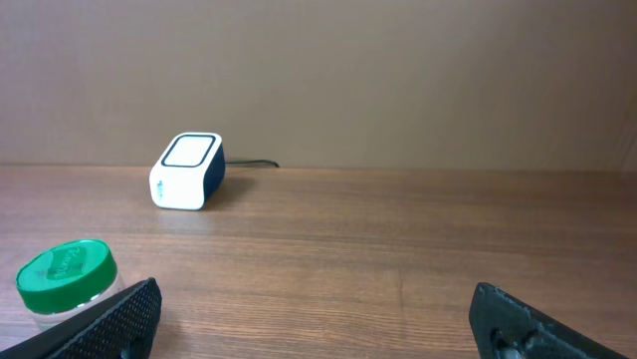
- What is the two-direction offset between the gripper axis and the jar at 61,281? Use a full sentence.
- In gripper coordinates, pointing the fingers straight at the jar at 61,281 calls for a shift of 19.8 cm to the left and 10.5 cm down.
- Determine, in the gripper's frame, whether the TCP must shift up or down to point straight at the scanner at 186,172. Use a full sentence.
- For pointing at the scanner at 186,172, the required vertical shift in gripper coordinates is down.
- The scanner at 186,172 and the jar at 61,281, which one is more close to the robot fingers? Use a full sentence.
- The jaws are nearer to one of the scanner at 186,172 and the jar at 61,281, namely the jar.
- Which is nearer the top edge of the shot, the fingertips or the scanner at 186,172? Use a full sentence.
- The scanner at 186,172 is nearer the top of the shot than the fingertips.
